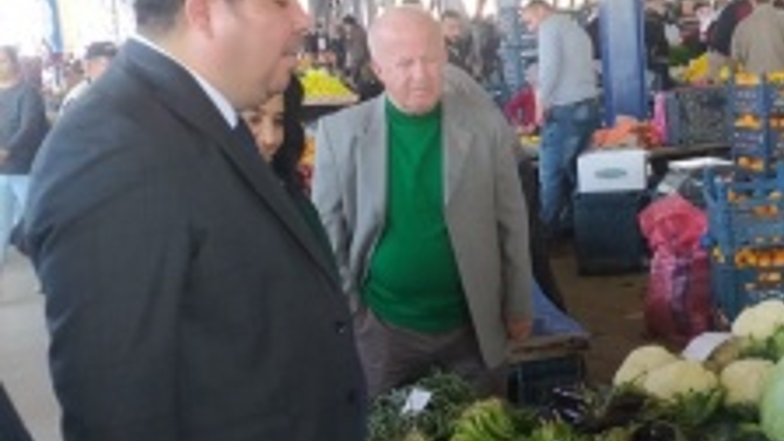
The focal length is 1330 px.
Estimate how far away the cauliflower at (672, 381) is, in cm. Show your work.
Edges: (637, 387), (715, 373)
Physical size ≈ 23.1 cm
Size in the image = √((715 − 637)² + (387 − 373)²) = 79 px
Distance = focal length × physical size / size in the image = 1330 × 23.1 / 79 = 388.9 cm
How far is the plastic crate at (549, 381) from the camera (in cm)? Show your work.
Edges: (507, 386), (585, 377)
Physical size ≈ 25.6 cm
Size in the image = √((585 − 507)² + (386 − 377)²) = 79 px
Distance = focal length × physical size / size in the image = 1330 × 25.6 / 79 = 431.0 cm
